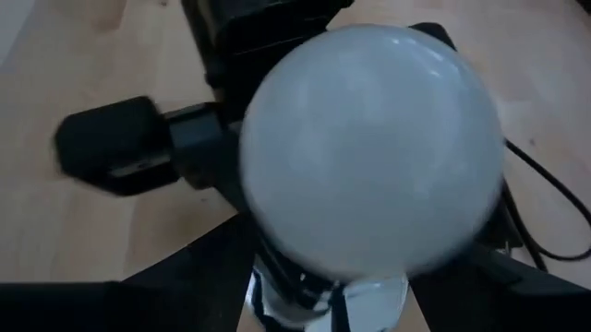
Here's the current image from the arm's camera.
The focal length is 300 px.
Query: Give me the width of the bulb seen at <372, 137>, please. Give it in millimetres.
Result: Roughly 59 mm.
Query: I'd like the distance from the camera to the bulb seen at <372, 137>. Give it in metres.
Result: Approximately 0.063 m.
